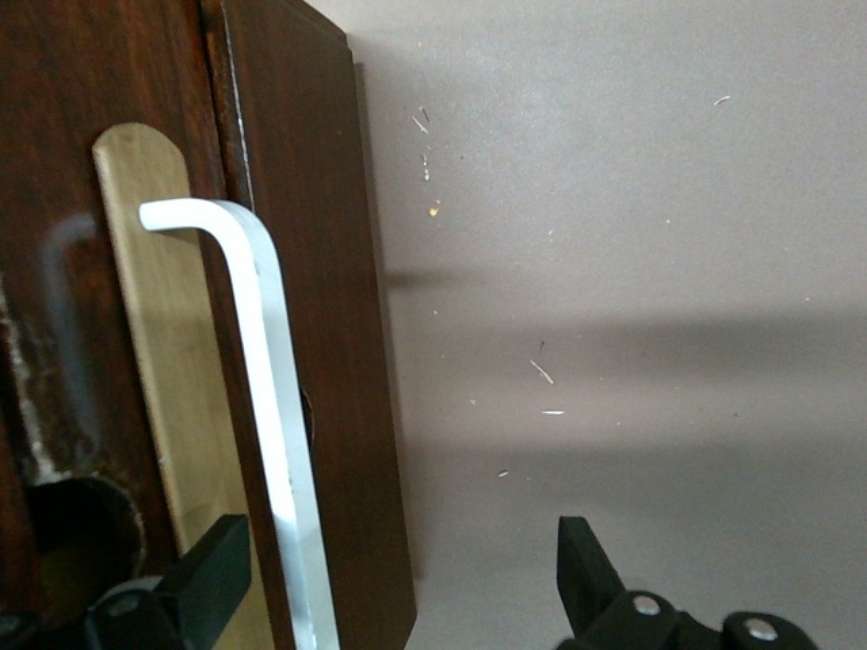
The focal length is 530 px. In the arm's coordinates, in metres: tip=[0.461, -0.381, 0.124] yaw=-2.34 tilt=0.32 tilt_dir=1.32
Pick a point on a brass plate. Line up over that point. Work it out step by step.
Brass plate: pixel (151, 340)
Spot straight below the gripper: (485, 387)
Error right in the picture: about -0.059 m
Error up in the picture: about 0.065 m
Picture right, in the arm's axes = (cos(yaw), sin(yaw)) = (cos(-2.34), sin(-2.34)) = (-0.696, -0.718)
Picture up, in the arm's axes = (-sin(yaw), cos(yaw)) = (0.718, -0.696)
Move = error right * picture right + error up * picture up = -0.059 * (-0.696, -0.718) + 0.065 * (0.718, -0.696) = (0.088, -0.003) m
New position = tip + move = (0.461, -0.381) + (0.088, -0.003) = (0.549, -0.384) m
Distance to move = sqrt(0.088^2 + (-0.003)^2) = 0.088 m
Already lined up (within 0.02 m)? 0.088 >= 0.02, so no
